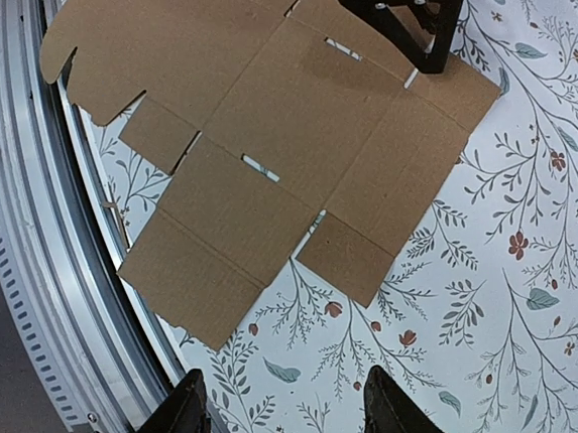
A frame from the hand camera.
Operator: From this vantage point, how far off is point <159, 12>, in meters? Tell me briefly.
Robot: Close to 0.241 m.
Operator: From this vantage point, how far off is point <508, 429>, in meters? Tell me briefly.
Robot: Close to 0.207 m.
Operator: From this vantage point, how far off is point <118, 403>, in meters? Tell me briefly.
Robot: Close to 0.243 m.
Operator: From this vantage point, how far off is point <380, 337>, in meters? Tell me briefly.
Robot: Close to 0.221 m.
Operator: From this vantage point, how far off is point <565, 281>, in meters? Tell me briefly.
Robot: Close to 0.205 m.
